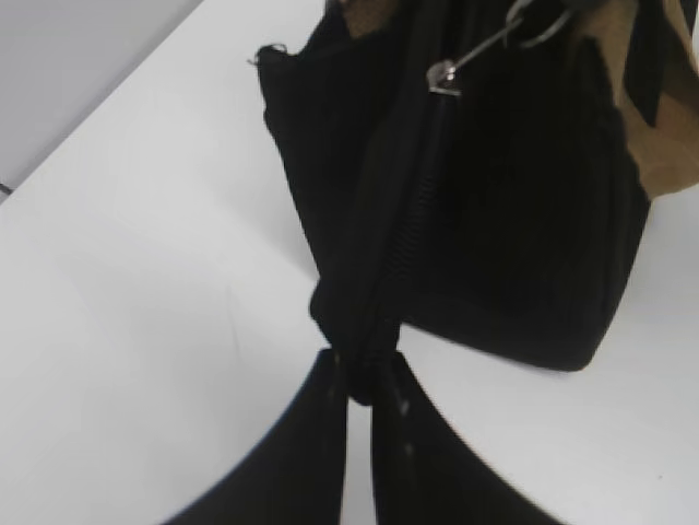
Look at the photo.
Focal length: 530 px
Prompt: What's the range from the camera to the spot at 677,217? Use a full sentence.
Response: The depth of the spot at 677,217 is 285 mm.

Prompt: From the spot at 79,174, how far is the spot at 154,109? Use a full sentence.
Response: A string stretched from the spot at 79,174 to the spot at 154,109 would measure 75 mm.

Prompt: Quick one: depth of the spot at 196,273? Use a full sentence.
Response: The spot at 196,273 appears at a camera distance of 347 mm.

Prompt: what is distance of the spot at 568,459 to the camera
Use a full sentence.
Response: In this image, the depth of the spot at 568,459 is roughly 257 mm.

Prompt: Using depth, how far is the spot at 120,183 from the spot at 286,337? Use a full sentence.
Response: Measured in 3D, the distance from the spot at 120,183 to the spot at 286,337 is 186 mm.

